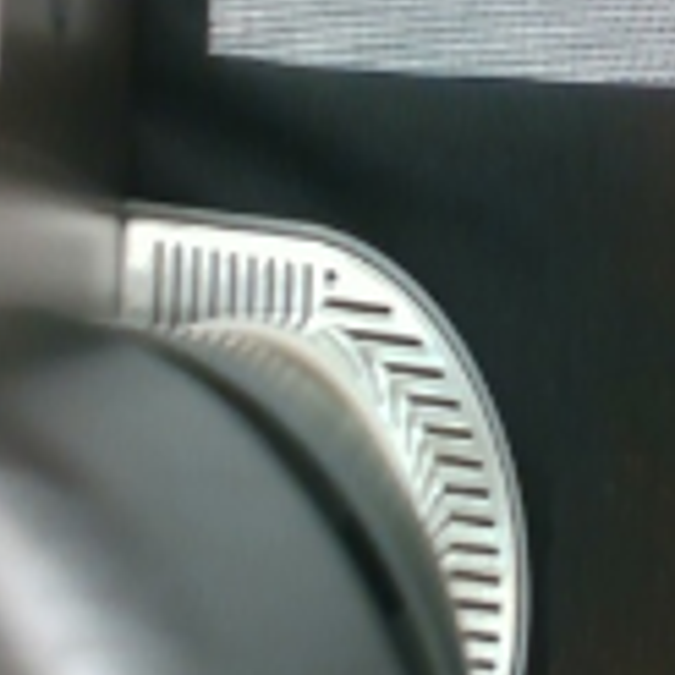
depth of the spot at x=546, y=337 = 16.6 inches
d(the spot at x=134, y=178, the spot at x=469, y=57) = 4.2 inches
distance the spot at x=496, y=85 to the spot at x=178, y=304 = 4.3 inches
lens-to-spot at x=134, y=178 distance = 16.8 inches
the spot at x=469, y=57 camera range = 16.7 inches
